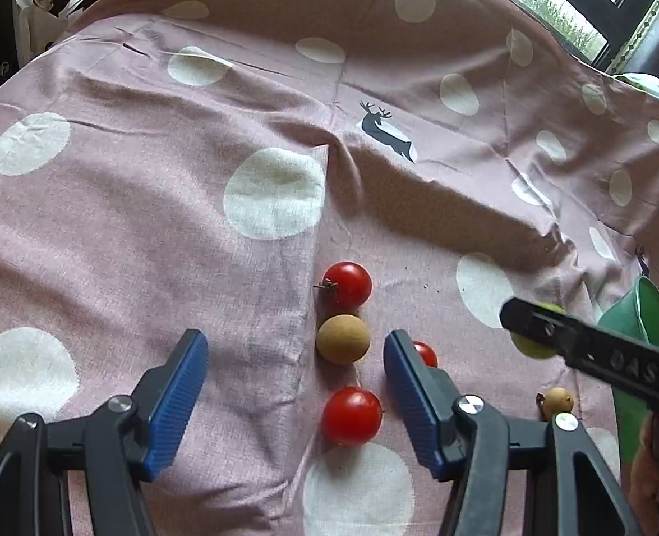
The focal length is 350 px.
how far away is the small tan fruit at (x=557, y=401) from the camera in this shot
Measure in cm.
20.1 cm
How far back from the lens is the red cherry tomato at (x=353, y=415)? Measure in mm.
148 mm
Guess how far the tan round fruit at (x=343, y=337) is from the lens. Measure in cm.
17.3 cm
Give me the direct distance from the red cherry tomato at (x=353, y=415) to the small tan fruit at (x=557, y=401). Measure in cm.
17.0 cm
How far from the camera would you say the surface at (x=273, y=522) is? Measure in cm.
10.2 cm
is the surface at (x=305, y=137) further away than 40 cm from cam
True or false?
false
